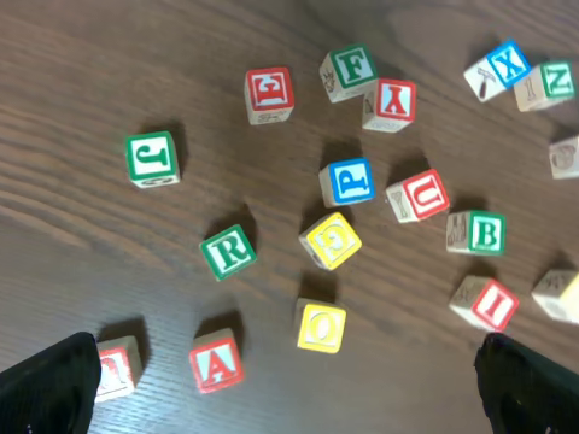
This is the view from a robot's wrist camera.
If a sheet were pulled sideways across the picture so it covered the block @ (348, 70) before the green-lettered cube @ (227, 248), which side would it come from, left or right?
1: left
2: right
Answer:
2
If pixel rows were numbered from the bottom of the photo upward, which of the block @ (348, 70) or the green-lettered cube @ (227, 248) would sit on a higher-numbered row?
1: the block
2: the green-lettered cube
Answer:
1
